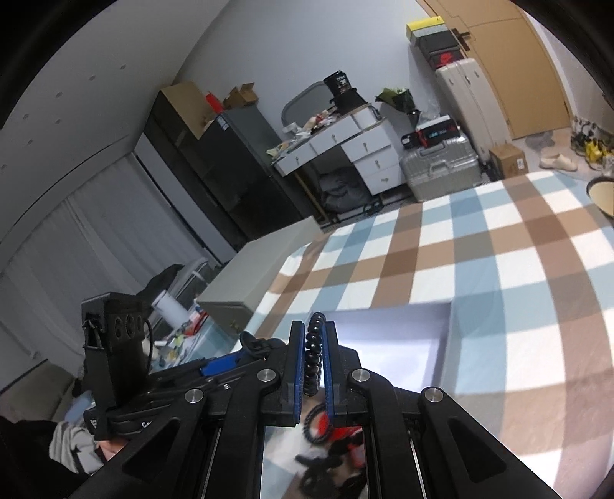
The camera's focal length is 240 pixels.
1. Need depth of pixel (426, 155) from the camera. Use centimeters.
It's 114 centimeters away.
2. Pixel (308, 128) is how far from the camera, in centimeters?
It's roughly 164 centimeters from the lens.
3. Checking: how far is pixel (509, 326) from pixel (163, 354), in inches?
Around 50 inches, point to point.
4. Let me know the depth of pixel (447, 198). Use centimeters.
Close to 43 centimeters.
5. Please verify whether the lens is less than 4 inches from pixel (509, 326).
No.
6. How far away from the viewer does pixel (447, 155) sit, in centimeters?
I'd say 107 centimeters.
